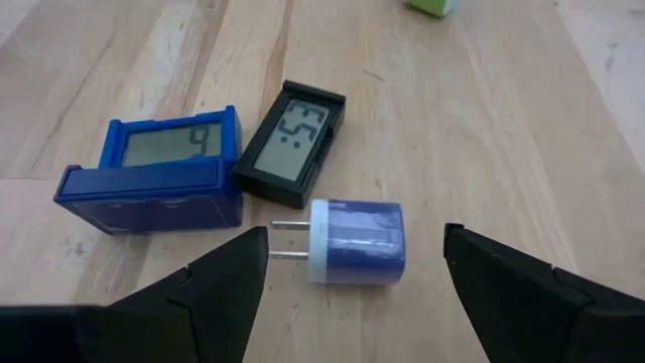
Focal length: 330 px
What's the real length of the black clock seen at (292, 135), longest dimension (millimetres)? 62 millimetres.
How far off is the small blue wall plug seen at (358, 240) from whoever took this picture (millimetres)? That's 116 millimetres.
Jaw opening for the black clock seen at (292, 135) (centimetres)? Maybe 3.5 centimetres.
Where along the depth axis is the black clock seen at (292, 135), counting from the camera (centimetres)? That's 15.8 centimetres.
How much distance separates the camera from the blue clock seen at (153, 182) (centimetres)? Close to 12.1 centimetres.
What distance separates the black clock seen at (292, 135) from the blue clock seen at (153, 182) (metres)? approx 0.065 metres
